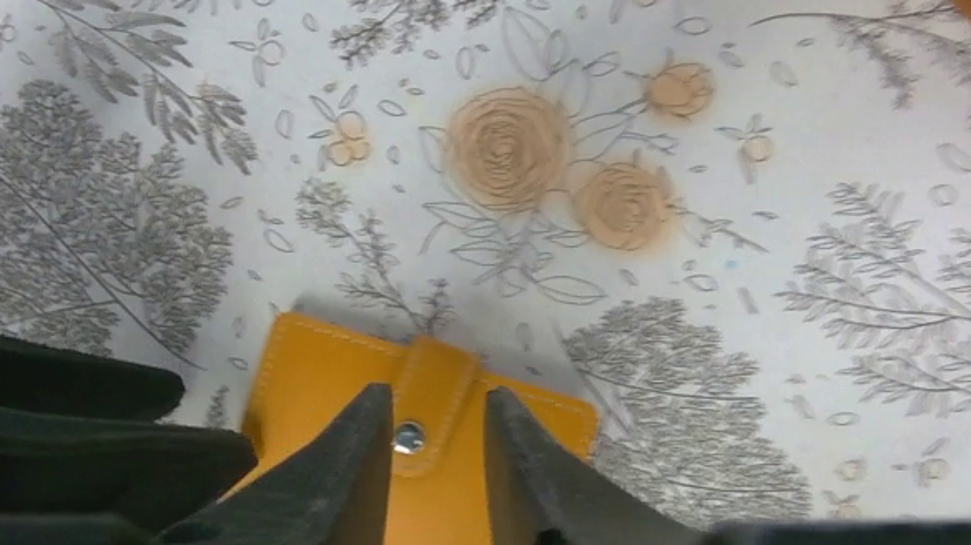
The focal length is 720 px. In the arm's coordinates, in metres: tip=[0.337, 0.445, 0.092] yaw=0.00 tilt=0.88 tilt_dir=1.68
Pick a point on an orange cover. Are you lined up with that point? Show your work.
Orange cover: pixel (323, 359)
Spot straight below the gripper: (469, 374)
Offset right in the image ≈ -0.044 m
Offset up in the image ≈ 0.005 m
Image right, in the arm's axes = (cos(yaw), sin(yaw)) = (cos(0.00), sin(0.00)) = (1.000, 0.000)
Image up, in the arm's axes = (-sin(yaw), cos(yaw)) = (0.000, 1.000)
Move = offset right · image right + offset up · image up = -0.044 · (1.000, 0.000) + 0.005 · (0.000, 1.000) = (-0.044, 0.005) m
New position = tip + move = (0.337, 0.445) + (-0.044, 0.005) = (0.293, 0.450) m
Distance to move = √((-0.044)² + 0.005²) = 0.044 m
Lined up (within 0.02 m)? 0.044 ≥ 0.02, so no
